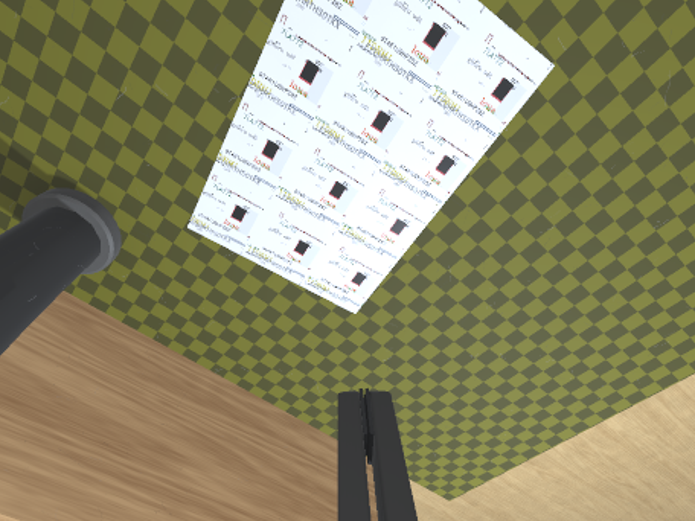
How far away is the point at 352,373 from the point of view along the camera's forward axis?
0.52 meters

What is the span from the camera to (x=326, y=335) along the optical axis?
486 mm

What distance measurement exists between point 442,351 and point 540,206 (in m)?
0.20

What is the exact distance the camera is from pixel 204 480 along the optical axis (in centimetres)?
58.0

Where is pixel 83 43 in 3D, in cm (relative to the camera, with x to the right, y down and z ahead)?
(-21.8, -17.7, 33.7)

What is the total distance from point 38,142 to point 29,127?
0.01 metres

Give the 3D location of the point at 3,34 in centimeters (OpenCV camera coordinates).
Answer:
(-28.1, -18.3, 33.3)

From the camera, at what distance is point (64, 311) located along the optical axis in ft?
2.06

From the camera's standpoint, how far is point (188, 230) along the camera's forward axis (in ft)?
1.37

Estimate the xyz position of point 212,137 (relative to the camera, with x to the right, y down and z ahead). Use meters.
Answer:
(-0.124, -0.111, 0.374)

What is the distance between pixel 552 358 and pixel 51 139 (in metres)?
0.60

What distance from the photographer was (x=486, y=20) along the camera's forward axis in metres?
0.34

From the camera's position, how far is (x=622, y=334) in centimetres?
48.8

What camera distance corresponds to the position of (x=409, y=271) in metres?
0.44

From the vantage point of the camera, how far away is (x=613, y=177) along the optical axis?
1.306ft

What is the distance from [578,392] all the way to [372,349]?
288 millimetres
